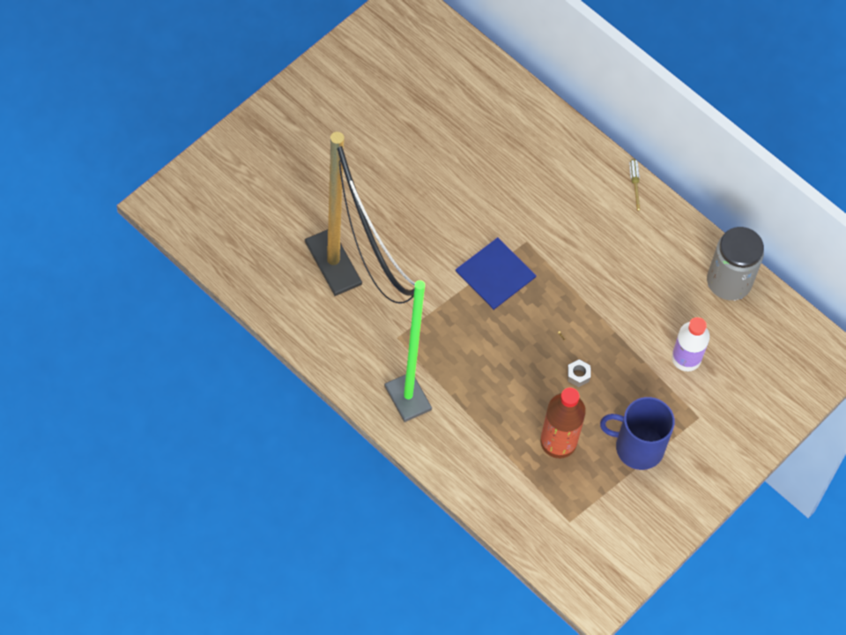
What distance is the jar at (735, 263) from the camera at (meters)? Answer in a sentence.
The depth is 3.96 m.
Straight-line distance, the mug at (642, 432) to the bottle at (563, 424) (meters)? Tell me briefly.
Around 0.21 m.
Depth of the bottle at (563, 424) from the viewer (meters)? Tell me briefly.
3.80 m from the camera.
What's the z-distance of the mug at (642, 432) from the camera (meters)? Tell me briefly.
Close to 3.94 m.
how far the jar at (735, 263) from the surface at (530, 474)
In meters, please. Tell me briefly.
~0.52 m
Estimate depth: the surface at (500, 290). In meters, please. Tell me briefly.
4.06 m, roughly.
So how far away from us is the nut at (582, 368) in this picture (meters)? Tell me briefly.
Maybe 3.99 m.
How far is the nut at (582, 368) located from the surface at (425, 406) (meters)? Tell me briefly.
Roughly 0.29 m.
